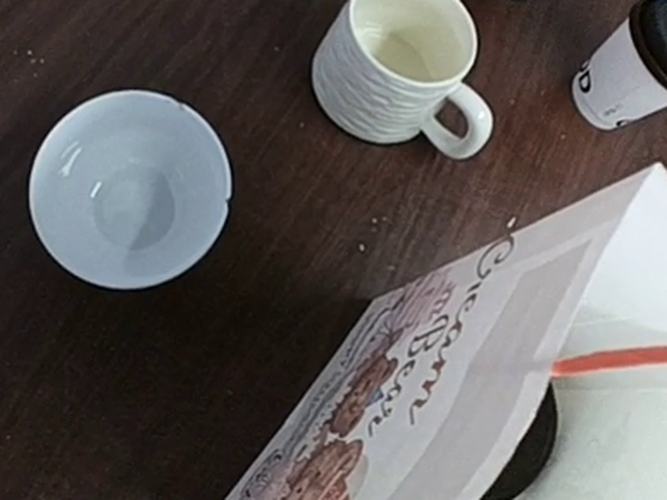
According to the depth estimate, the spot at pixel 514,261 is 18.6 cm from the camera.
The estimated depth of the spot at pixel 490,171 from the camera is 44.1 cm.
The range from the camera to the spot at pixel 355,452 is 19.0 cm.
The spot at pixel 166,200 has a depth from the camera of 36.4 cm.
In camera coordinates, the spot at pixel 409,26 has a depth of 40.3 cm.
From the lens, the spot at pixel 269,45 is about 41.8 cm away.
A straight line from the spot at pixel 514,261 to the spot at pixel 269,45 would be 30.0 cm long.
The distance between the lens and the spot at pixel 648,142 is 49.6 cm.
